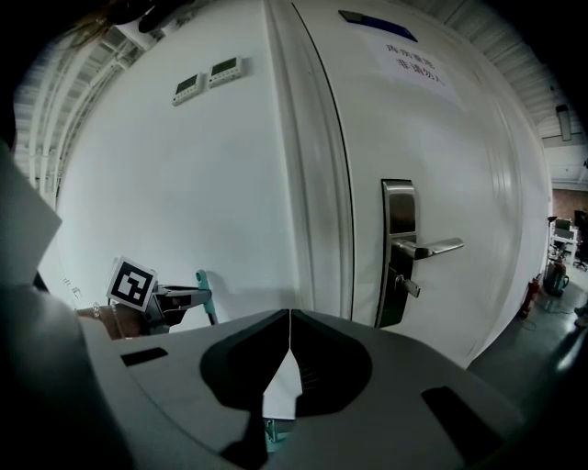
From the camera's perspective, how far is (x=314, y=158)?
0.21 m

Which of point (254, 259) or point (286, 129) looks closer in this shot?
point (286, 129)

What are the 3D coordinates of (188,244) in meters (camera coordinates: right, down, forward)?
(-0.238, 0.018, 0.273)

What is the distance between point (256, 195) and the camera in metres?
0.25

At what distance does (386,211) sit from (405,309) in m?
0.25

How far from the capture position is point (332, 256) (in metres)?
0.24

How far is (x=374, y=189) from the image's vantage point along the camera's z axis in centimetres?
22.7

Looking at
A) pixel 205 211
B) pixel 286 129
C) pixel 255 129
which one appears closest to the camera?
pixel 286 129

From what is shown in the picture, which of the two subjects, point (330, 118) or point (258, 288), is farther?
point (258, 288)

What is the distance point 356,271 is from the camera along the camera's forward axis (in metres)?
0.25

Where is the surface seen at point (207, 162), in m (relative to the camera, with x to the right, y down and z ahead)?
(-0.179, -0.157, 0.242)

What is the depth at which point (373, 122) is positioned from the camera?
0.20 metres

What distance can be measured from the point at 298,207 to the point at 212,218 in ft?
0.58

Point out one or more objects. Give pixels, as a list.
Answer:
- metal lever handle [424,248]
- wall switch panel [226,71]
- white door [441,166]

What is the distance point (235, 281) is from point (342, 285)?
0.22m

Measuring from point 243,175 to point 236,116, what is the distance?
138 mm

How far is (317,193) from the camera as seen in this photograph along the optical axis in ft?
0.72

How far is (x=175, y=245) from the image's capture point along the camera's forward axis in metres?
0.28
